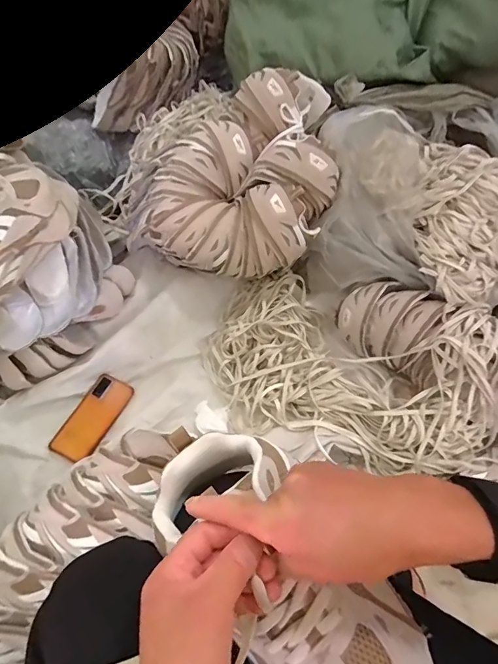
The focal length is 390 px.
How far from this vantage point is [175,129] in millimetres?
909

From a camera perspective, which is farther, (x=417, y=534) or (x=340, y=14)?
(x=340, y=14)

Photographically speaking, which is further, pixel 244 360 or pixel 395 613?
pixel 244 360

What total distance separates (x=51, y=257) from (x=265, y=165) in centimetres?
43.7

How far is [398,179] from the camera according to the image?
26.78 inches

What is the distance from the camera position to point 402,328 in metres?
0.70

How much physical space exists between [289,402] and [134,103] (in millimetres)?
779

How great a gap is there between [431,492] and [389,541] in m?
0.04

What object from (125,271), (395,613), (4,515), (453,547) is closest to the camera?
(453,547)

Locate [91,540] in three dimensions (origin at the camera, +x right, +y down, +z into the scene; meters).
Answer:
(-0.207, 0.275, 0.511)

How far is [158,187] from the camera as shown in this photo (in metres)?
0.75

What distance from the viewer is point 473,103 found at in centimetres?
86.5

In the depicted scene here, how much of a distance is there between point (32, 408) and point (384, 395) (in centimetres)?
66.2

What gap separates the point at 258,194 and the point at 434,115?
0.53 m

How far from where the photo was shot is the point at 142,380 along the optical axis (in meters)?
0.78

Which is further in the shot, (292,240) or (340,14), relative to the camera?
(340,14)

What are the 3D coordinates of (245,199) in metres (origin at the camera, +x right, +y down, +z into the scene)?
(-0.007, -0.252, 0.741)

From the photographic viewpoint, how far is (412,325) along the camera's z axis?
2.283ft

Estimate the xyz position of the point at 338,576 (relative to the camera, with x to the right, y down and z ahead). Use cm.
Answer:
(4.7, 13.0, 20.7)

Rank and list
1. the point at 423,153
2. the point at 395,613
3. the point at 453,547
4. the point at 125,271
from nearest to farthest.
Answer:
the point at 453,547
the point at 395,613
the point at 423,153
the point at 125,271

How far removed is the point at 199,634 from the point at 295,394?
549 millimetres

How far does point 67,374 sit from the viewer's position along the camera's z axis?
74.9 cm

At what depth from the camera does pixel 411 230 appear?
0.69 m
